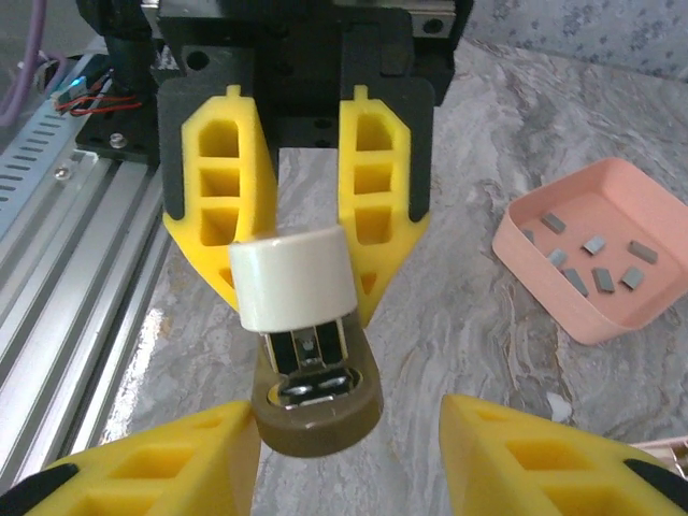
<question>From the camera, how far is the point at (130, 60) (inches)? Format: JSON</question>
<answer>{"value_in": 14.0}</answer>
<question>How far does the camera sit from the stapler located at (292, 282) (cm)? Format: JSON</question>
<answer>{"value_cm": 7.1}</answer>
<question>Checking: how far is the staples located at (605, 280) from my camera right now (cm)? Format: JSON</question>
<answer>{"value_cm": 36.1}</answer>
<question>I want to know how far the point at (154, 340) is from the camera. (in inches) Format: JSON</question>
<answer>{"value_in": 10.7}</answer>
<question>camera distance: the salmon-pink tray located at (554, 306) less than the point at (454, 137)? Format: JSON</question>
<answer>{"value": true}</answer>
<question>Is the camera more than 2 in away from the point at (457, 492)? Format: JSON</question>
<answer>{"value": true}</answer>
